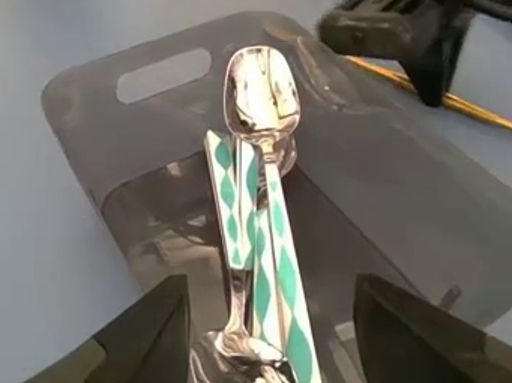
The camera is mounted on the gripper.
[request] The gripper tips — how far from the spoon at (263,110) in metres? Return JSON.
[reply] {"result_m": 0.163}
